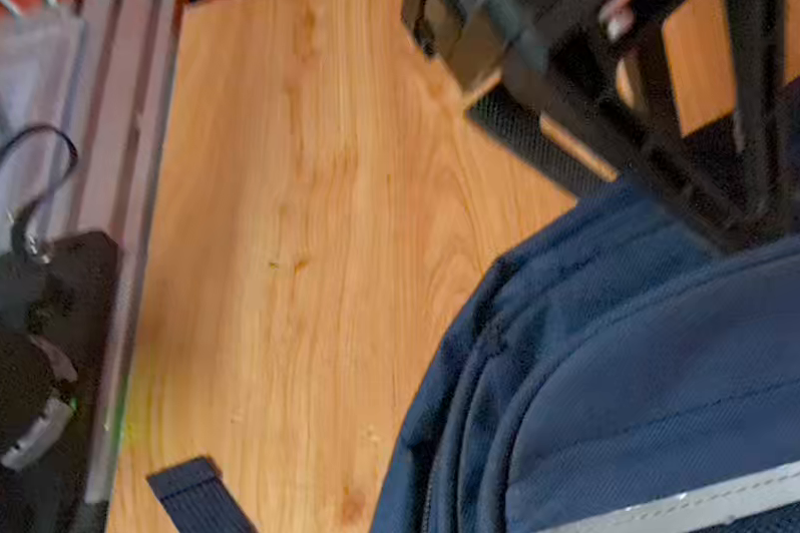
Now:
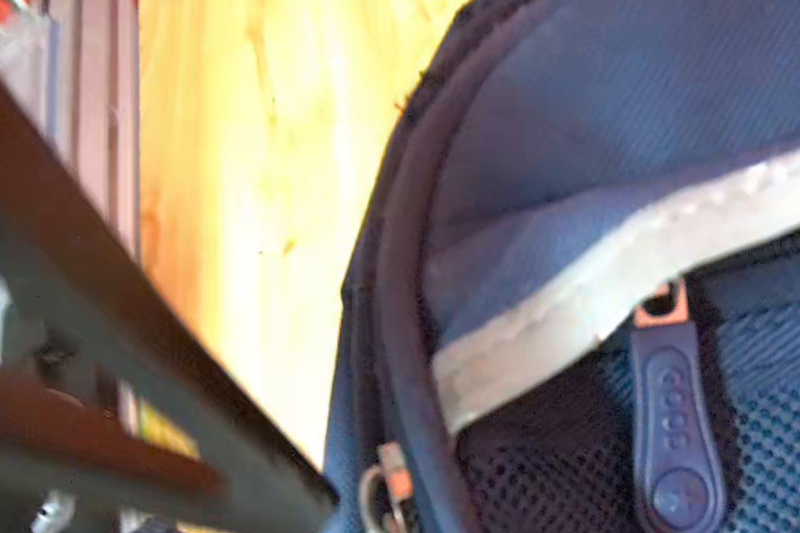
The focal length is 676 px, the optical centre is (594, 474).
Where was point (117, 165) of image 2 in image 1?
[134, 163]
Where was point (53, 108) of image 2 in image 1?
[73, 95]
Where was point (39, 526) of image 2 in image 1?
[8, 458]
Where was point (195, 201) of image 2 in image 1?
[213, 209]
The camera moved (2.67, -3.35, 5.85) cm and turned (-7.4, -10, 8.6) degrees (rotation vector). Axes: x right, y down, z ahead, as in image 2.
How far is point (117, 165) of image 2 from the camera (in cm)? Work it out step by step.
Same point in image 1: (134, 163)
Lens distortion: small, but non-square pixels can throw off triangulation
Depth ≈ 35.2 cm
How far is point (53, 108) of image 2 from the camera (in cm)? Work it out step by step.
Same point in image 1: (73, 95)
Lens distortion: small, but non-square pixels can throw off triangulation
Depth ≈ 38.5 cm
